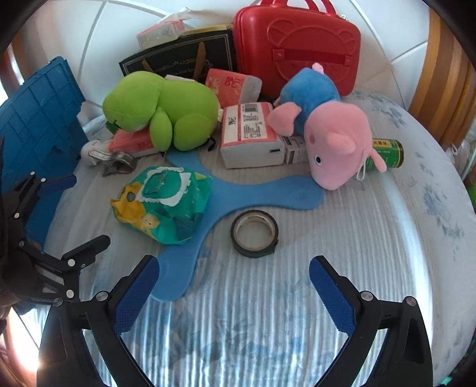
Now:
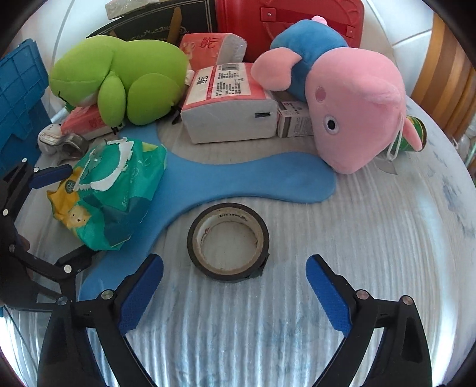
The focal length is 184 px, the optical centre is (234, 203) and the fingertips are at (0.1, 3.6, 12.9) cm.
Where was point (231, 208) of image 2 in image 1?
[256, 213]
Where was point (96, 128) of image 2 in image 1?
[144, 149]
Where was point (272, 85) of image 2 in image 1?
[281, 132]
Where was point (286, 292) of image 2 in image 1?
[289, 264]
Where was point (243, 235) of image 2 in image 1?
[262, 229]
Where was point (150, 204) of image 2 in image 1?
[204, 214]
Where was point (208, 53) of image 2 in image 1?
[232, 91]
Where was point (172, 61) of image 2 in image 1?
[207, 102]
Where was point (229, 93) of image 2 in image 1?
[252, 136]
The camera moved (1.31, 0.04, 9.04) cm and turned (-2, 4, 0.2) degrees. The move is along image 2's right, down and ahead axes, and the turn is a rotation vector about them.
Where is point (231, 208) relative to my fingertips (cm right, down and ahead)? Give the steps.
In image 1: (256, 213)
Lens distortion: small
With the camera's turn undone = (256, 213) rotated by (2, -4, -0.2) degrees = (243, 206)
Parallax in x = 243 − 231 = 12 px
Pixels from centre = 243 − 234 = 9 px
Depth = (focal length × move right − pixels from centre × move ahead) / parallax = (184 × 1.31 − 9 × 9.04) / 12 = (241.04 − 81.36) / 12 = 159.68 / 12 = 13.3 cm
Right of the camera = (x − centre x) × depth / focal length = (231 − 234) × 13.3 / 184 = -0.2 cm
Down from the camera = (y − centre y) × depth / focal length = (208 − 203) × 13.3 / 184 = 0.4 cm
Offset = (right, down, depth) − fingertips = (-0.2, 0.4, 13.3) − (0.1, 3.6, 12.9) = (-0.3, -3.2, 0.4) cm
Between the fingers? no
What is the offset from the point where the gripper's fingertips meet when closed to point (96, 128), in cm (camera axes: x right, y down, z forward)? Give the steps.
In image 1: (144, 149)
Lens distortion: too large to triangulate
Depth ≈ 19.6 cm
Right of the camera ≈ -20.2 cm
Down from the camera ≈ -11.0 cm
Offset = (right, down, depth) − fingertips = (-20.2, -11.0, 19.6) − (0.1, 3.6, 12.9) = (-20.3, -14.6, 6.7) cm
Between the fingers? no
